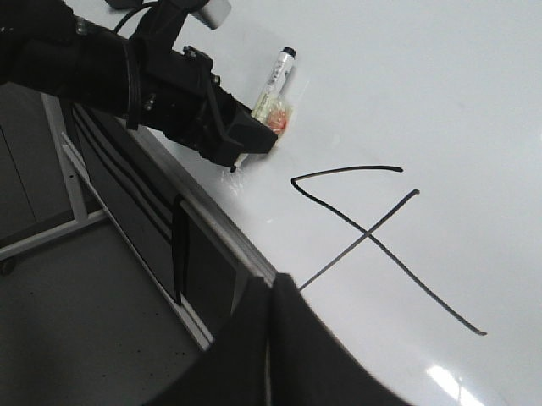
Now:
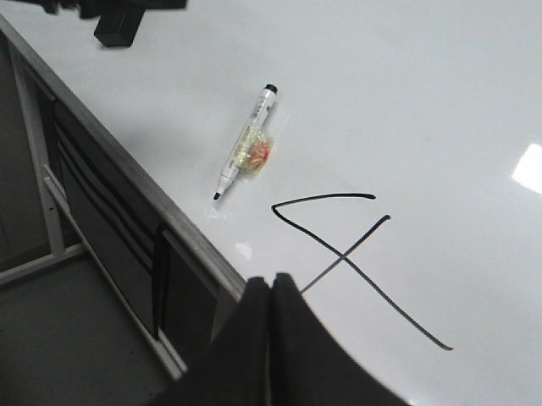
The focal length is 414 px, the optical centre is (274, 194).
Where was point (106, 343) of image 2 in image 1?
[131, 305]
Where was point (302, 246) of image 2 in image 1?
[324, 222]
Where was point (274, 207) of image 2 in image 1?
[294, 180]
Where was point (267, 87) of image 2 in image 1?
[284, 50]
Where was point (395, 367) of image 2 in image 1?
[421, 349]
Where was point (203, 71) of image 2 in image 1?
[216, 33]
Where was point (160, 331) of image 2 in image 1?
[182, 297]
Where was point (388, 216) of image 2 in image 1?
[417, 191]
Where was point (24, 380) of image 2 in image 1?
[54, 340]
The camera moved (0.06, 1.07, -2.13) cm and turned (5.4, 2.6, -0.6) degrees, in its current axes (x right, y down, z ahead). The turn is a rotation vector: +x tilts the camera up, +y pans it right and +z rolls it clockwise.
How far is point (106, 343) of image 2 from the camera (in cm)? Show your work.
In image 1: (131, 305)
Lens distortion: small
With the camera's turn undone = (131, 305) rotated by (-5.4, -2.6, 0.6) degrees = (103, 349)
Parallax in y = 349 - 343 = 6 px, too small to triangulate
Depth ≈ 123.6 cm
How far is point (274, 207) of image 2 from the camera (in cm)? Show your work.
In image 1: (294, 180)
Lens distortion: small
With the camera's turn undone = (294, 180) rotated by (-5.4, -2.6, 0.6) degrees = (275, 219)
Parallax in y = 219 - 207 = 12 px
Pixels from centre = 219 - 194 = 25 px
Depth = (focal length * move down - pixels from centre * move ahead) / parallax = (414 * 1.07 - 25 * (-2.13)) / 12 = (442.98 - (-53.25)) / 12 = 496.23 / 12 = 41.4 cm
